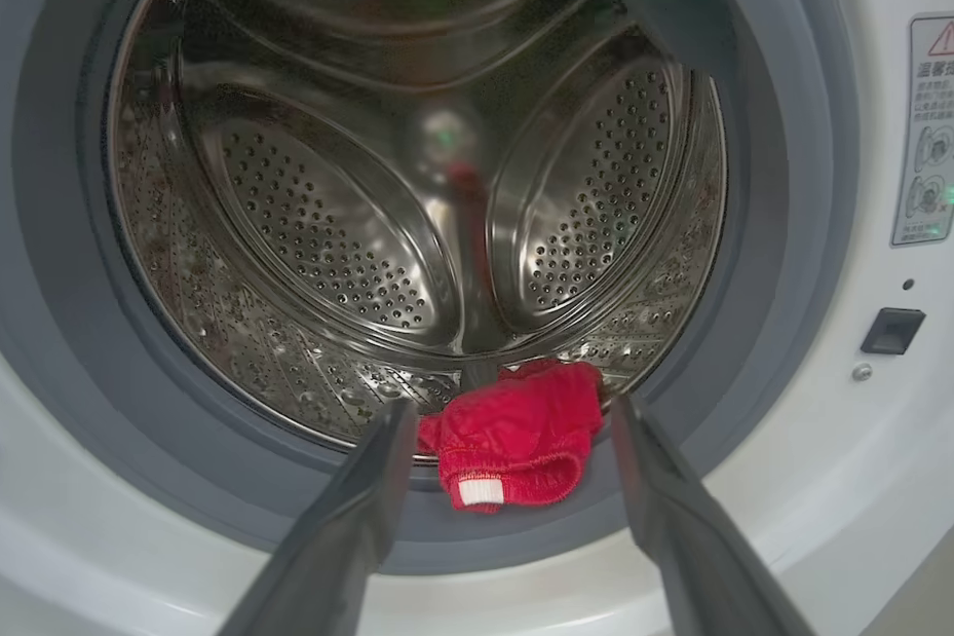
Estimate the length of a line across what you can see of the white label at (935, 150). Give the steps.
True size ≈ 8.4 cm
Edges: (928, 241), (947, 15)
Size in the image = √((947 - 928)² + (241 - 15)²) = 227 px
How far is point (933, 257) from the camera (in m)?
0.209
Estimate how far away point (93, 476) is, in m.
0.235
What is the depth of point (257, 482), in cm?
27.2
